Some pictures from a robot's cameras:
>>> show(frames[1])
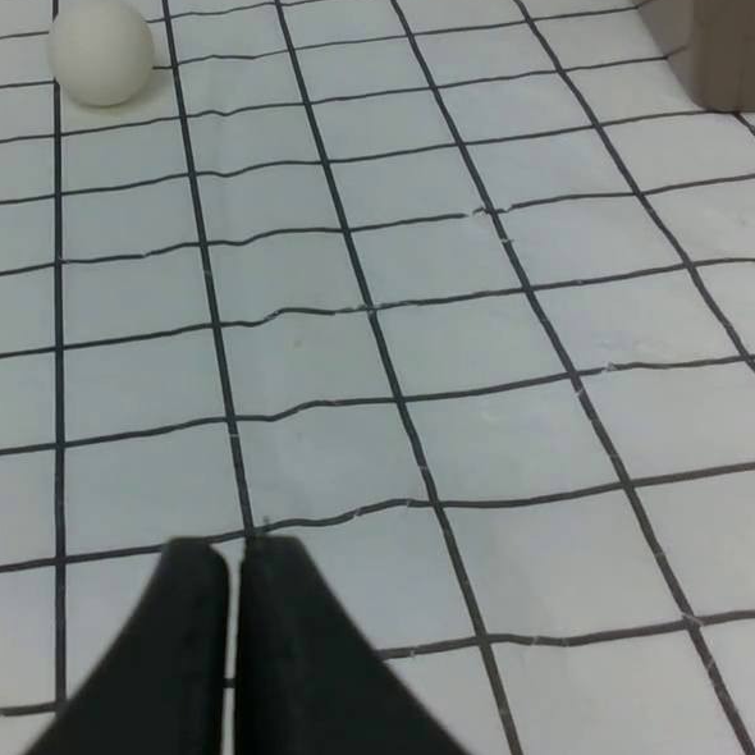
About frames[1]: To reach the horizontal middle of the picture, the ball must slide right.
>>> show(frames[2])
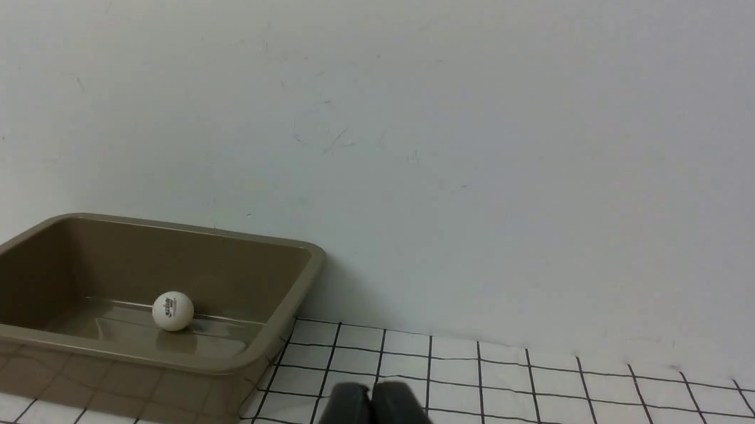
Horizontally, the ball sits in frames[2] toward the left.
